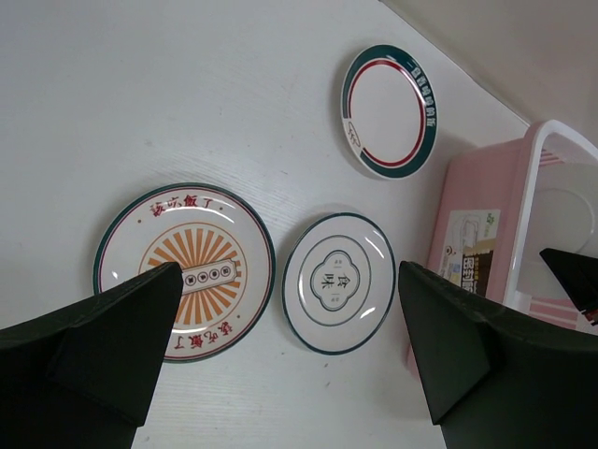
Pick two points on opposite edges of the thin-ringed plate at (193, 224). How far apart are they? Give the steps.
Actual size ~ 17.7 cm
Edge pixels: (128, 207), (252, 325)
Size in the image = sqrt((252 - 128)**2 + (325 - 207)**2) = 171 px
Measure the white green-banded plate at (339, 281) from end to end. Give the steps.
Actual size ~ 18.1 cm
Edge pixels: (316, 351), (361, 216)
Size in the image = sqrt((361 - 316)**2 + (351 - 216)**2) = 142 px
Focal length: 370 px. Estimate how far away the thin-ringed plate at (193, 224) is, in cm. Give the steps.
Distance = focal length * actual size / size in the image = 370 * 17.7 / 171 = 38.3 cm
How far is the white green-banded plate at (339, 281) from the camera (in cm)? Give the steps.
Distance = focal length * actual size / size in the image = 370 * 18.1 / 142 = 47.2 cm
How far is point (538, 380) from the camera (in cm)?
6.2
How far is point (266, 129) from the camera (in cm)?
41.3
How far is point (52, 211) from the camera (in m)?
0.31
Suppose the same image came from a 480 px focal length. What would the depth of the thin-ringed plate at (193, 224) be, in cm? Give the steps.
Distance = focal length * actual size / size in the image = 480 * 17.7 / 171 = 49.7 cm
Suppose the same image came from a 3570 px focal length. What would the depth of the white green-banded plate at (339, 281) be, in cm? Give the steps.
Distance = focal length * actual size / size in the image = 3570 * 18.1 / 142 = 455.0 cm
